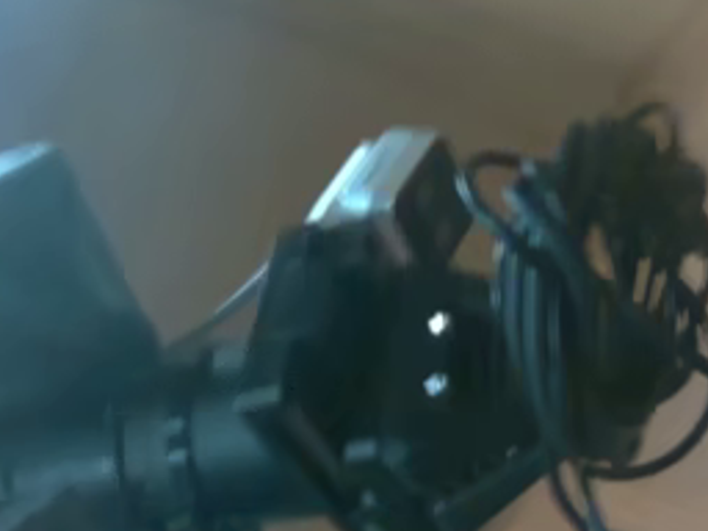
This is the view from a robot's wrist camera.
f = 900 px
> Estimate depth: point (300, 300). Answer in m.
0.240
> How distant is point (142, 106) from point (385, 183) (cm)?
82.3
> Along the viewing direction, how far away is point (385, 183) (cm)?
29.7
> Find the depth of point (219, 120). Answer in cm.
105.9
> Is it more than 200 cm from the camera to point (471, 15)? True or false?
false
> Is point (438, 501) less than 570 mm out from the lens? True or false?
true
